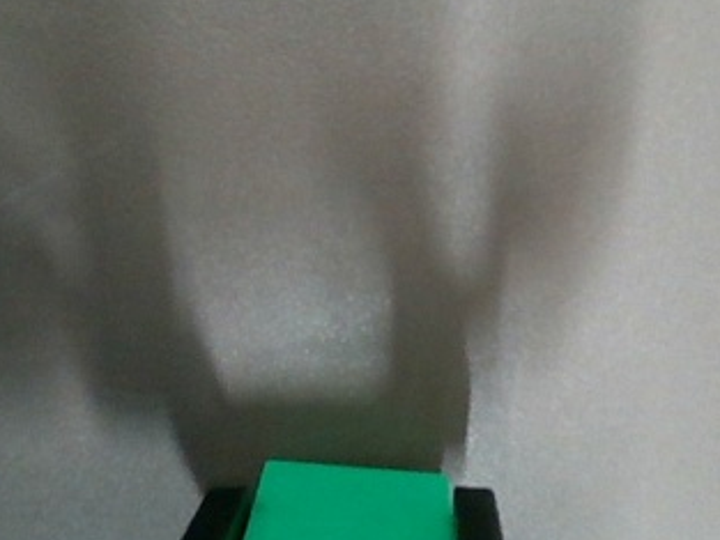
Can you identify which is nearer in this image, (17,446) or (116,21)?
(116,21)

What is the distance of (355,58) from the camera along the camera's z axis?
13.9 centimetres

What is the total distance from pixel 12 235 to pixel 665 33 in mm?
111

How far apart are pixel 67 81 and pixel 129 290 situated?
0.036 m

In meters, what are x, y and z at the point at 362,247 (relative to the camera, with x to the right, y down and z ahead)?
(0.001, -0.004, 0.151)

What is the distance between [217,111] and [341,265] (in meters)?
0.033

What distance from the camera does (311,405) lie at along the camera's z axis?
0.163 meters

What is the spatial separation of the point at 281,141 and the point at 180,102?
0.017 m

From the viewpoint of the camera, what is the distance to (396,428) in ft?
0.543

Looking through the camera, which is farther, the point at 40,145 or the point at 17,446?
the point at 17,446

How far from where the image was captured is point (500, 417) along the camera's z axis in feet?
0.544

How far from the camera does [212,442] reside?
165 mm

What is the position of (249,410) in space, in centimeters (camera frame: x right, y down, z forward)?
(-2.0, 2.5, 16.3)

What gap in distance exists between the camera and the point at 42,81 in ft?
0.455

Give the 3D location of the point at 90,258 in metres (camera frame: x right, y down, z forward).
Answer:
(-0.045, -0.002, 0.150)

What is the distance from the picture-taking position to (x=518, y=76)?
0.461 ft

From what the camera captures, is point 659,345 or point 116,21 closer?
point 116,21

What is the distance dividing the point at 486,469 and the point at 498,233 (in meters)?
0.048

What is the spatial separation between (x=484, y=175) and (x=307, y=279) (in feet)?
0.114

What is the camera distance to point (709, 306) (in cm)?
15.8

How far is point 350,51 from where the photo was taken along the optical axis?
13.8 centimetres
